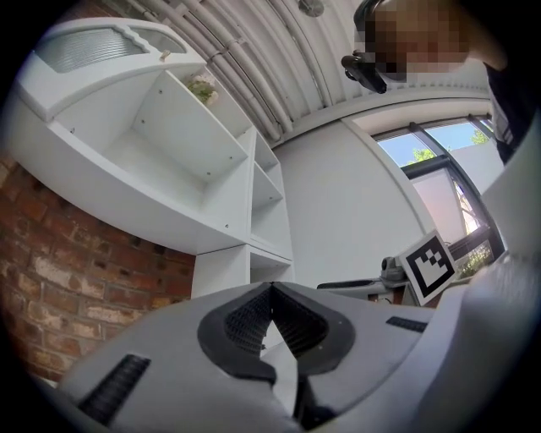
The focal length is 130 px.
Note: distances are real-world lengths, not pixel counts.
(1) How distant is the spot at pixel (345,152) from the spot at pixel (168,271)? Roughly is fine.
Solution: 1.49 meters
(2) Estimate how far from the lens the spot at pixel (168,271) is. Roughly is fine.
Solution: 0.36 meters
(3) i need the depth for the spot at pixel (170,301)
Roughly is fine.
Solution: 0.32 meters
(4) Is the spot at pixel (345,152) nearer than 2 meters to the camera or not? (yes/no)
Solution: yes
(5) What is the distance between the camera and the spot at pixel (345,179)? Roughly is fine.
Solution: 0.93 meters
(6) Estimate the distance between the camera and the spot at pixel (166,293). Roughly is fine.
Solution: 0.32 meters
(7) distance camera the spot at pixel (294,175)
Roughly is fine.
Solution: 1.23 meters
